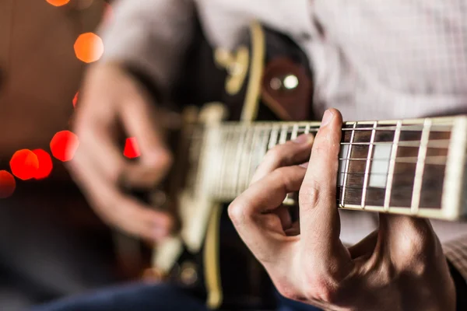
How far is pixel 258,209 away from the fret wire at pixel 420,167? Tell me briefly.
9 cm or so.
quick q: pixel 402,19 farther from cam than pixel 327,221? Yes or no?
yes
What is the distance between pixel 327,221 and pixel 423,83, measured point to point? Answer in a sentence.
I'd say 12 cm.
